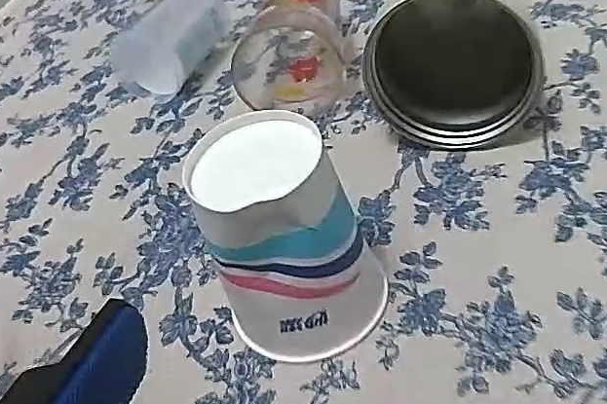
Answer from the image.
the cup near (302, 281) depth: 21.4 cm
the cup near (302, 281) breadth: 5.5 cm
